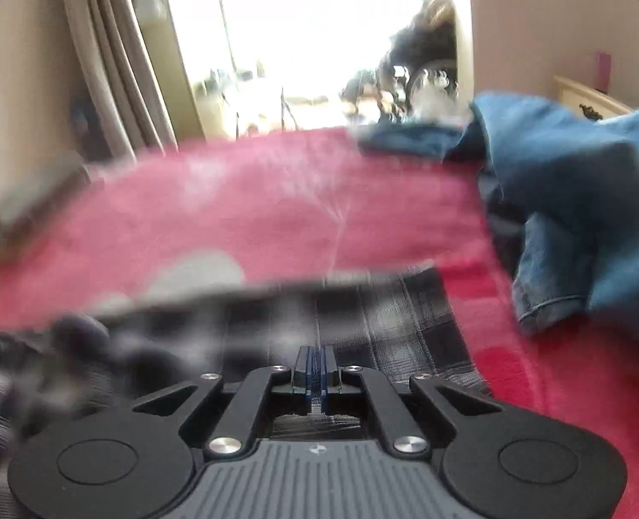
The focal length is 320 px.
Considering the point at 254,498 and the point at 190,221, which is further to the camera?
the point at 190,221

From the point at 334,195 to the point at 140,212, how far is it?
0.219 m

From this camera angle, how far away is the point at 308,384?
0.314 ft

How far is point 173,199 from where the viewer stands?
331 millimetres

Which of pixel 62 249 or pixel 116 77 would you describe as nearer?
pixel 62 249

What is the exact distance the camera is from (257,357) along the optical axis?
171 mm

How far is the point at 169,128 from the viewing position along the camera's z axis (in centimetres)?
167.7

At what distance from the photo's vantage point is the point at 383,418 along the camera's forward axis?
63 millimetres

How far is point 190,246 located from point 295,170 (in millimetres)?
155

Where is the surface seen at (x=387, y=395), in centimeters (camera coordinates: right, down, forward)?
(1.8, 3.6, 7.7)

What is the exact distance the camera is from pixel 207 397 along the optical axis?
0.235 ft

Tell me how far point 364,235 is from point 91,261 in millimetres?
274

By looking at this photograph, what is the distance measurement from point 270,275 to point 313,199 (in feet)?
0.355

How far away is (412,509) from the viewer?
0.036 meters

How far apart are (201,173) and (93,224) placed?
153 millimetres

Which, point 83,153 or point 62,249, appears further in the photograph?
point 83,153

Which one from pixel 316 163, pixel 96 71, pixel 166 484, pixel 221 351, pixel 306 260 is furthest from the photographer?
pixel 96 71

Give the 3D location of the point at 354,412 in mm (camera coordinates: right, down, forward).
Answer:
(11, 48, 92)

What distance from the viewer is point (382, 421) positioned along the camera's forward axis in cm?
6.2

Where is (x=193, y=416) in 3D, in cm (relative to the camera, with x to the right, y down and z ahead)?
(-2.9, 3.6, 6.2)

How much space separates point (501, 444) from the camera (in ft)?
0.155

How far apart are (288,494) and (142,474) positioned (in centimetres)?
2.6

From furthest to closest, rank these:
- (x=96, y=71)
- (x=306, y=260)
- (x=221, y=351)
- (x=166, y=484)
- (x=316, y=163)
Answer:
(x=96, y=71), (x=316, y=163), (x=306, y=260), (x=221, y=351), (x=166, y=484)
